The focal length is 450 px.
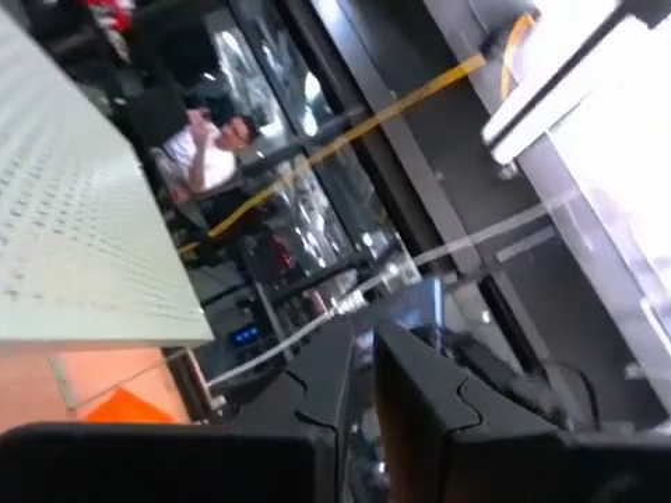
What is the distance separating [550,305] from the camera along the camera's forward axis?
11.099 ft

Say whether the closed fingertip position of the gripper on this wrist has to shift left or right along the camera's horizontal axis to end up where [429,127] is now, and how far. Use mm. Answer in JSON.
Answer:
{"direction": "right", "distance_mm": 713}

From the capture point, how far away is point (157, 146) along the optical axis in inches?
99.77

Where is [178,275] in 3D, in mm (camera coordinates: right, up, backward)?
(-153, -24, -432)

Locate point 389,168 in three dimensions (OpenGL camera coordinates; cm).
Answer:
(41.2, 64.3, -353.9)

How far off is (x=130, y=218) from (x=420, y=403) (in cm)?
33.5

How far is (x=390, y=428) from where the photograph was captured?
0.286ft

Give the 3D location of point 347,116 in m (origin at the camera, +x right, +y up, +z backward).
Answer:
(0.088, 1.043, -3.523)

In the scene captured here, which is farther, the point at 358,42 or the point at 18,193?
the point at 358,42

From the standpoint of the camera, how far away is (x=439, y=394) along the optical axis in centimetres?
6.9

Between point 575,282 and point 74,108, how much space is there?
3647 millimetres

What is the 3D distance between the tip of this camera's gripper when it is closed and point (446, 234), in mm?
3466

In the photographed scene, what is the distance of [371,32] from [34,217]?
3.745m

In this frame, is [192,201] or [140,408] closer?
[140,408]

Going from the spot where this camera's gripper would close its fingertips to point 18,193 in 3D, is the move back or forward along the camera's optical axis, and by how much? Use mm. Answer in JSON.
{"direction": "forward", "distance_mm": 73}

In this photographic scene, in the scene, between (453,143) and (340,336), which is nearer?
(340,336)

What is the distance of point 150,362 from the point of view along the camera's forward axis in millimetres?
728

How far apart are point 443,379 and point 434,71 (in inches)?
149.51

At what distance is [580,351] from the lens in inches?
130.86

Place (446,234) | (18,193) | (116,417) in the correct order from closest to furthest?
(18,193) < (116,417) < (446,234)

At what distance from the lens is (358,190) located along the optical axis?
362.4 cm

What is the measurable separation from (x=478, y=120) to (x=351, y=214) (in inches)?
47.30

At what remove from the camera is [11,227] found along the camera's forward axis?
0.539ft

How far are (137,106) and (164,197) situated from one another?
0.782 metres

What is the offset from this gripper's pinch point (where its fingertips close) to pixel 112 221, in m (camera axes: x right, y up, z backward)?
(-0.154, 0.040, -0.185)

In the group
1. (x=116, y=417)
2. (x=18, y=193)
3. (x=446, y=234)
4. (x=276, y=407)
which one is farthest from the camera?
(x=446, y=234)

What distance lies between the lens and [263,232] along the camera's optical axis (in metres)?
3.527
